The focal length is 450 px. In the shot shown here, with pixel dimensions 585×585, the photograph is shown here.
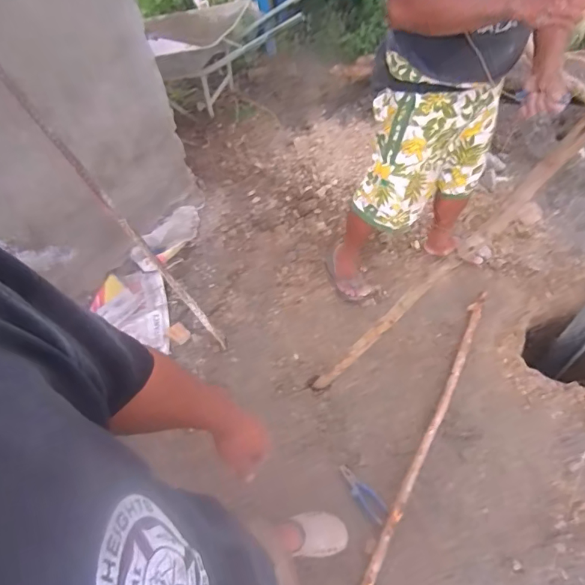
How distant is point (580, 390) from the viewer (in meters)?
1.36

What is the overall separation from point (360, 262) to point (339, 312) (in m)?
0.21

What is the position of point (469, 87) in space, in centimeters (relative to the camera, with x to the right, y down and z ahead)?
(43.4, -50.3, 111.2)

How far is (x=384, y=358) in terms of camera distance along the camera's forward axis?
1.60m

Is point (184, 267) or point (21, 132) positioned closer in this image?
point (21, 132)

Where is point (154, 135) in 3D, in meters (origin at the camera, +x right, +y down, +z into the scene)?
(-0.571, -0.647, 1.868)

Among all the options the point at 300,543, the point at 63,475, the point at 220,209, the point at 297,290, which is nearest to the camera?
the point at 63,475

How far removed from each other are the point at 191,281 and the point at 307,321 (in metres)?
0.56

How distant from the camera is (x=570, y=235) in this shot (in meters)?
1.75

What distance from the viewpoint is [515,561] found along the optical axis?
1169mm

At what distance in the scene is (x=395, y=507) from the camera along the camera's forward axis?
4.207 feet

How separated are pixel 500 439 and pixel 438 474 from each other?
0.708ft

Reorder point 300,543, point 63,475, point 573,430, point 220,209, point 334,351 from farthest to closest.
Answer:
point 220,209 > point 334,351 > point 573,430 > point 300,543 > point 63,475

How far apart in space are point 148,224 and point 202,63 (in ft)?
3.15

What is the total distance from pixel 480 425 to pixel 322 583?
0.66 m

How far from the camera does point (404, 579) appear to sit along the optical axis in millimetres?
1186

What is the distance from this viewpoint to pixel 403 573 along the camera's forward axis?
119.8 cm

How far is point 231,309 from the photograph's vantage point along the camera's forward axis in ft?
6.26

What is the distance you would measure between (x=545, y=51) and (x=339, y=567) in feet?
4.48

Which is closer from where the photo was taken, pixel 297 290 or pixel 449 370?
pixel 449 370

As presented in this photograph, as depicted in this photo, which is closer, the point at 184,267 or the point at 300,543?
the point at 300,543

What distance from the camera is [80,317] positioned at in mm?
320

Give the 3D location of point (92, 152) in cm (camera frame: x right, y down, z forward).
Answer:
(-78.9, -55.2, 178.6)
